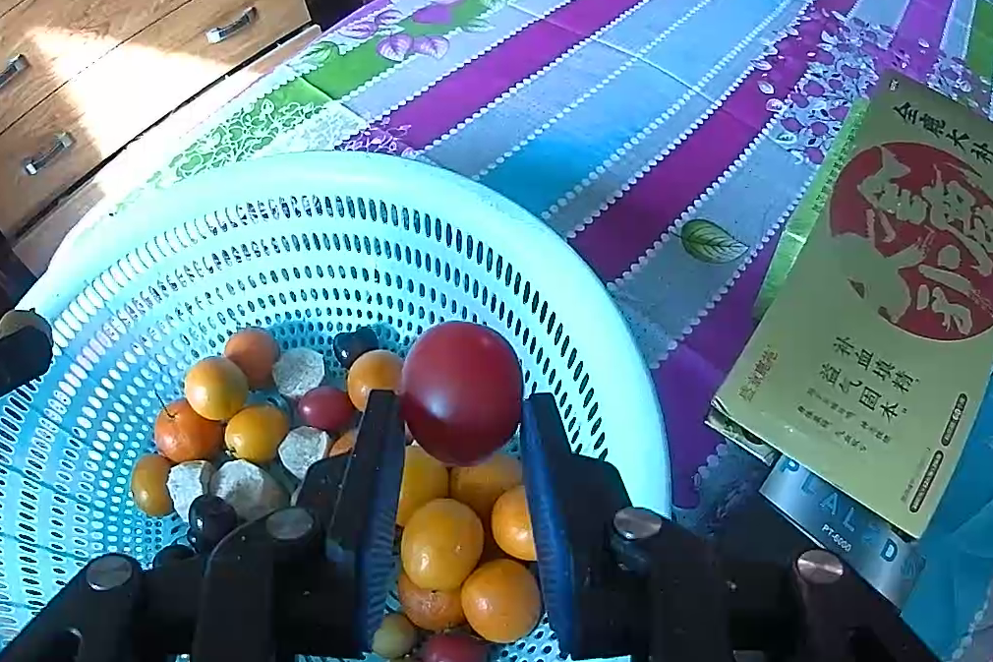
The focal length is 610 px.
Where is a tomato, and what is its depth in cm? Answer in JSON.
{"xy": [459, 372], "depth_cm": 11.6}
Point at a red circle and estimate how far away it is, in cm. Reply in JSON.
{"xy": [929, 247], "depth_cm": 23.3}
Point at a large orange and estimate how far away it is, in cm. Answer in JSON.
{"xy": [442, 540], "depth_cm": 23.6}
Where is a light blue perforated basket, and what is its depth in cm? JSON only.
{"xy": [306, 247], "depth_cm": 34.6}
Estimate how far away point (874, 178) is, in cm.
26.0
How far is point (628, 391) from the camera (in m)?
0.22
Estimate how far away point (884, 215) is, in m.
0.25
